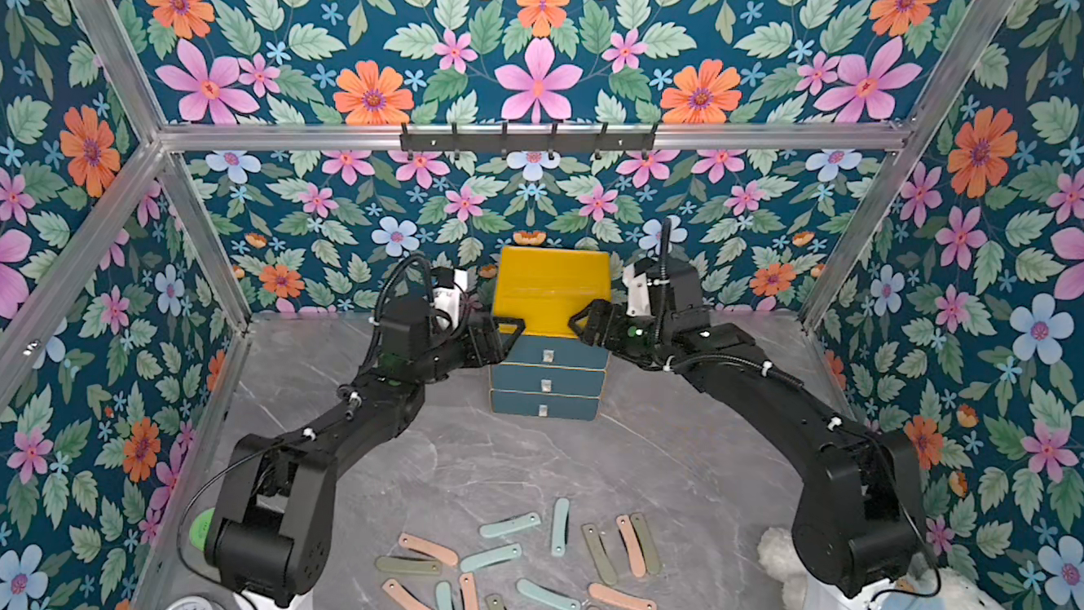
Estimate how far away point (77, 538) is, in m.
0.811
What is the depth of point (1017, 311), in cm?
78.6
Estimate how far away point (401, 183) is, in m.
1.035
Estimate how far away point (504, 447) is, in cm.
103.1
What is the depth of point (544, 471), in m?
1.001
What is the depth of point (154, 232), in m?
0.982
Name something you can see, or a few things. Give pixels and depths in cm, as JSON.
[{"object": "black hook rail", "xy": [456, 143], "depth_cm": 93.6}, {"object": "pink knife vertical", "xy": [467, 580], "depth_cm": 88.0}, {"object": "mint knife diagonal", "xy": [525, 585], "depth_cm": 87.8}, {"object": "mint knife", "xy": [532, 519], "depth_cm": 93.8}, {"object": "pink knife", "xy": [419, 544], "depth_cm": 91.3}]
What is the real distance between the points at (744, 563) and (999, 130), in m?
0.692
